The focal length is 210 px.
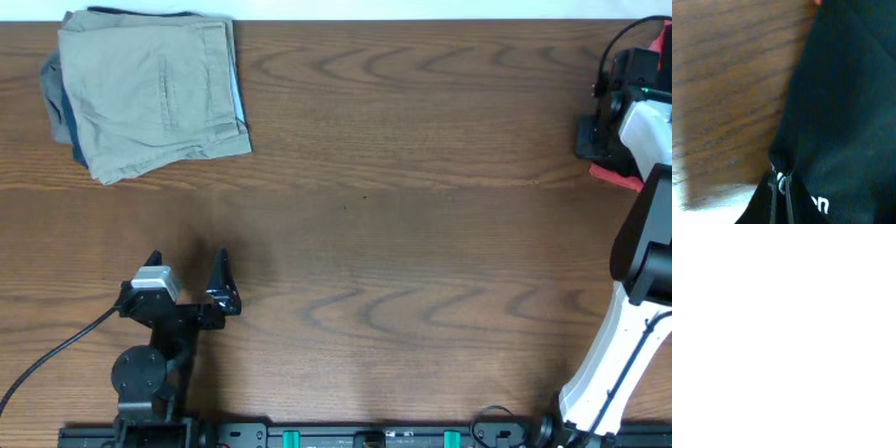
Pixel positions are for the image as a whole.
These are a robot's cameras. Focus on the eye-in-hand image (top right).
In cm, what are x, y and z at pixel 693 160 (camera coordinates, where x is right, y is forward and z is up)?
(-4.0, 9.3, -2.2)

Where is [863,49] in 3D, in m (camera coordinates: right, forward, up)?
(0.040, 0.107, 0.032)

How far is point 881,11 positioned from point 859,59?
0.026 metres

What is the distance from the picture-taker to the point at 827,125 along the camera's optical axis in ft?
0.354

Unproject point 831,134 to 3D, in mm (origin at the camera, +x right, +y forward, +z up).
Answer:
(24, 109, -11)

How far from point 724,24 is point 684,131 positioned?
4.9 cm

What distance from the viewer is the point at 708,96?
0.090 meters

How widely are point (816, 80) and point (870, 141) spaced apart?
0.146ft

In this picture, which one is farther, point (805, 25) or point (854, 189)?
point (854, 189)

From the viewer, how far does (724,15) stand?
0.087 m

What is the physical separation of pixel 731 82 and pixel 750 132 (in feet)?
0.080

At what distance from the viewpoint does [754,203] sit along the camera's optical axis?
6.4 cm

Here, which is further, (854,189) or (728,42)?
(854,189)

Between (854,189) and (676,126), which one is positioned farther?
(854,189)

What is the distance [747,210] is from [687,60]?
63 millimetres

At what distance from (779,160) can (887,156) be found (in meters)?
0.062

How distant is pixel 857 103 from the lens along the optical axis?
0.360 ft

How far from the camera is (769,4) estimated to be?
0.090 m

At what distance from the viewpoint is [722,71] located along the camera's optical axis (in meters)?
0.090

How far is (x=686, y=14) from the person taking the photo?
8.3 centimetres

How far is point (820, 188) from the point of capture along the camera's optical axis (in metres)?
0.111
